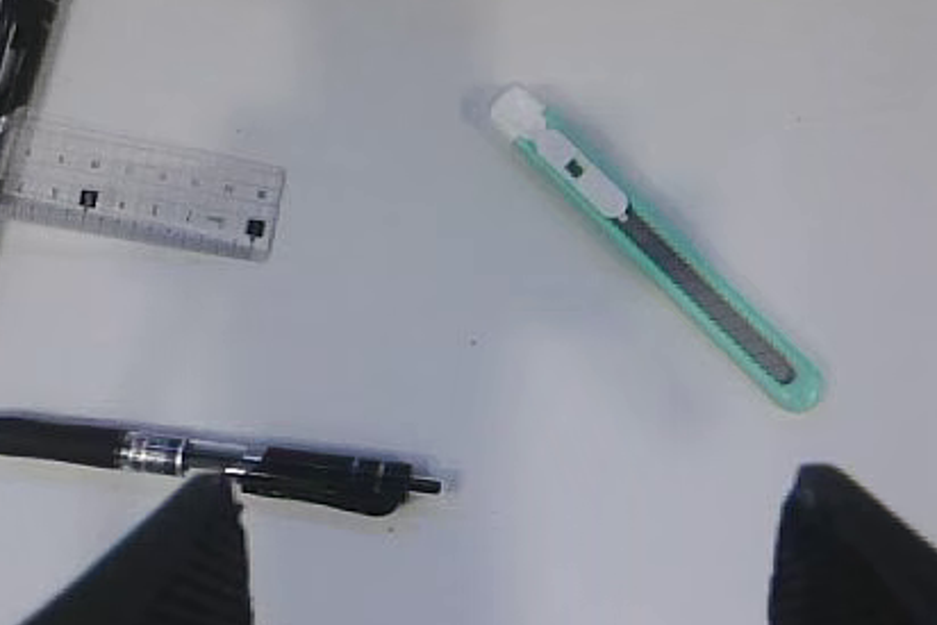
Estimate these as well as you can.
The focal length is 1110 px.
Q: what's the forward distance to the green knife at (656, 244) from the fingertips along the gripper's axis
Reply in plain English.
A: Along the tool axis, the green knife at (656, 244) sits beyond the tool tip by 199 mm.
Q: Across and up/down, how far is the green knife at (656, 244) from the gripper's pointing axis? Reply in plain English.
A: Aligning the claw with the green knife at (656, 244) in the end effector's frame takes 48 mm to the right and 55 mm down.
